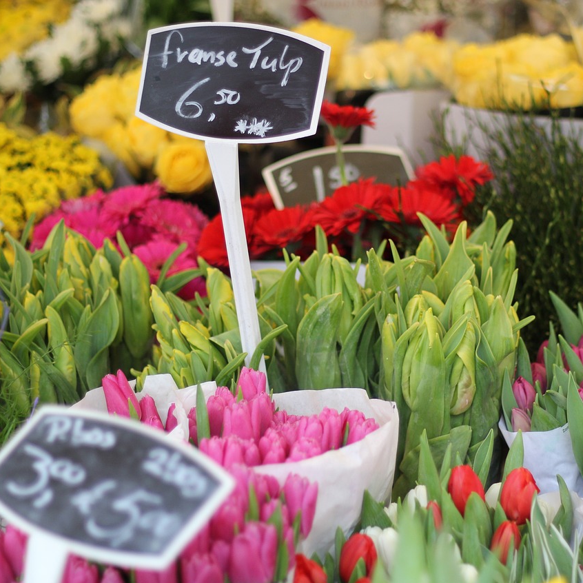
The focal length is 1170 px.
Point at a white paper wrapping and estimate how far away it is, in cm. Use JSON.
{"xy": [320, 470], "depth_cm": 105.5}
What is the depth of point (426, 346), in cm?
123.2
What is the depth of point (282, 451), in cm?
106.6
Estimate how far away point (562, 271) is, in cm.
176.4
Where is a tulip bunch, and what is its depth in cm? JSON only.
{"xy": [245, 424], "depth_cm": 110.6}
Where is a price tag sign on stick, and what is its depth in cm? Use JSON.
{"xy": [232, 113], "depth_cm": 124.2}
